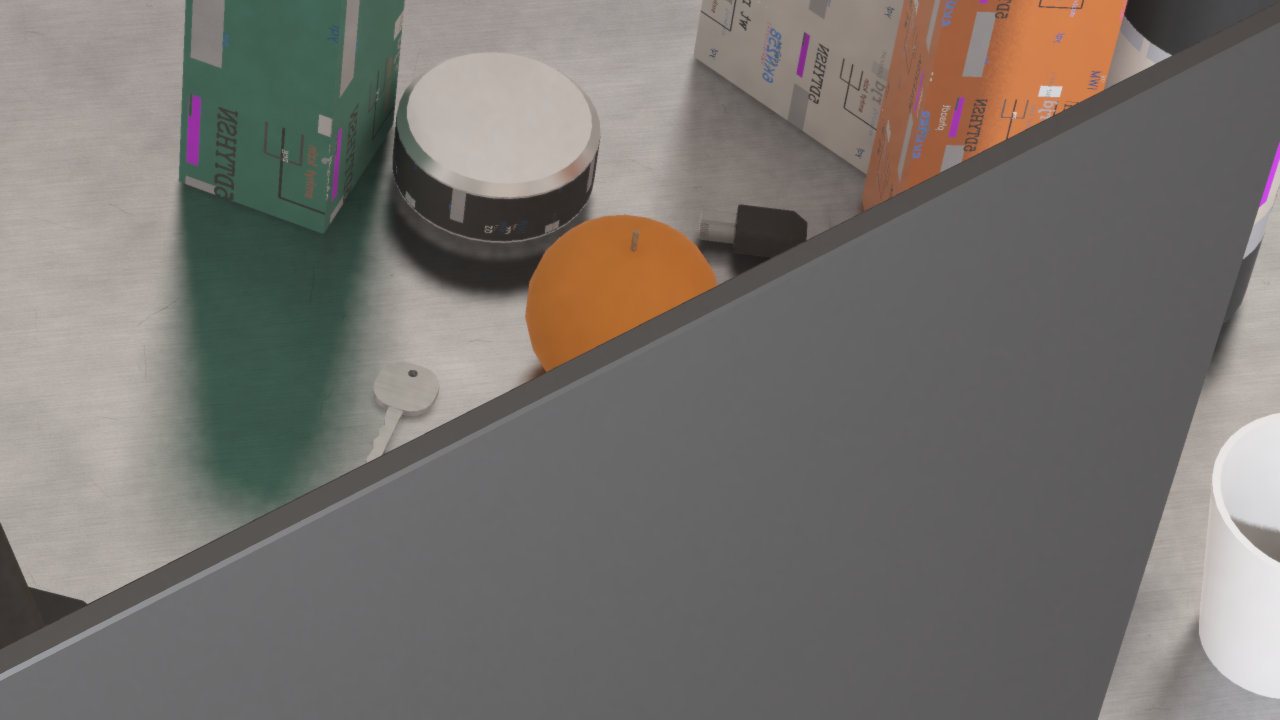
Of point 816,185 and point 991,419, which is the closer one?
point 991,419

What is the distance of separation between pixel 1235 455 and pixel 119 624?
0.702m

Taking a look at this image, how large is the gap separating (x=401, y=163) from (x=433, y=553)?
2.261 ft

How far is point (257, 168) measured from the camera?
1698 mm

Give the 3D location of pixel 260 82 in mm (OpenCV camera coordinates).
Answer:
(-152, -111, 1662)

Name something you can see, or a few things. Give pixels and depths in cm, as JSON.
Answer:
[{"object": "key", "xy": [402, 398], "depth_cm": 165.1}]

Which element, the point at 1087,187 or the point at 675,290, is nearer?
the point at 1087,187

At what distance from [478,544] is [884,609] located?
0.216m

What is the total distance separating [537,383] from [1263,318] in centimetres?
76.4

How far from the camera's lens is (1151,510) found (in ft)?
4.308

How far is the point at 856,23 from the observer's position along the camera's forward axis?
1.721m

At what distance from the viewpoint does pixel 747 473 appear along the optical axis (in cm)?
112.0

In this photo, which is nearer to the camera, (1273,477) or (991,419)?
(991,419)

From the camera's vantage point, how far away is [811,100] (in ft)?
5.797

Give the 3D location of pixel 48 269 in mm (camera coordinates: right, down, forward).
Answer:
(-240, -37, 1681)

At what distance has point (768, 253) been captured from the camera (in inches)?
67.96

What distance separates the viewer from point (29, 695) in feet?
3.161

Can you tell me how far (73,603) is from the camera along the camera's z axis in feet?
4.300
